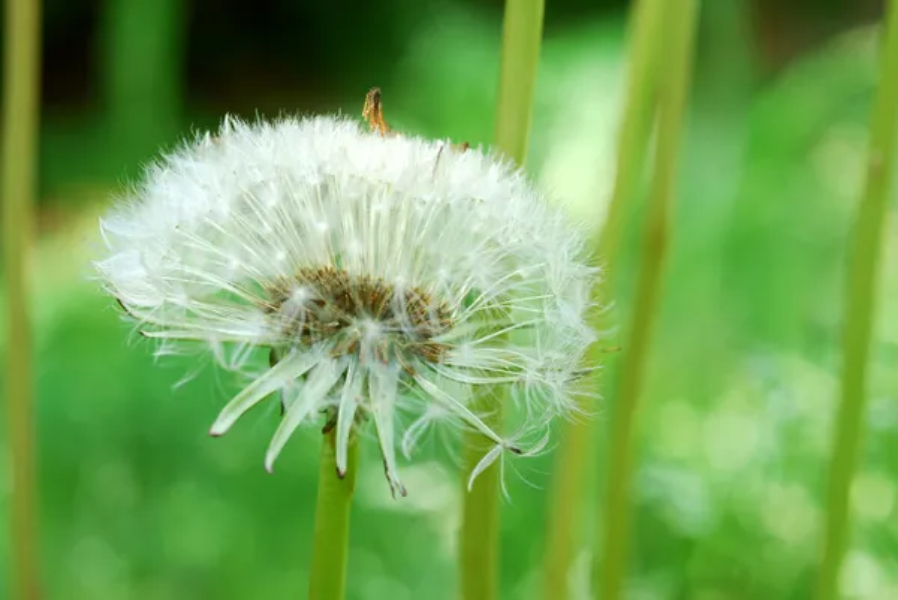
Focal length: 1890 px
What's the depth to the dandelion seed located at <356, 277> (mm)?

157 millimetres from the camera.

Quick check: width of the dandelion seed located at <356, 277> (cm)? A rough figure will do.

4 centimetres

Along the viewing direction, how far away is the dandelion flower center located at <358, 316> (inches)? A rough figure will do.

Depth: 6 inches.

